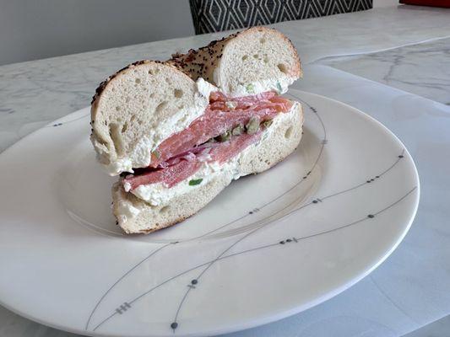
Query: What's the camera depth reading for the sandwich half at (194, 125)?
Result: It's roughly 0.346 meters from the lens.
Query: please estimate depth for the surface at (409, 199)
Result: It's roughly 0.296 meters from the lens.
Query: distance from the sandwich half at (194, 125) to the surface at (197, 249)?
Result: Close to 0.078 meters.
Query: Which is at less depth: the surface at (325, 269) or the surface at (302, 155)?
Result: It's the surface at (325, 269).
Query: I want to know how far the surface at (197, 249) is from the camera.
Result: Maybe 0.290 meters.
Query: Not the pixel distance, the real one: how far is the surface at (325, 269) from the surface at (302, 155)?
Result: About 0.118 meters apart.
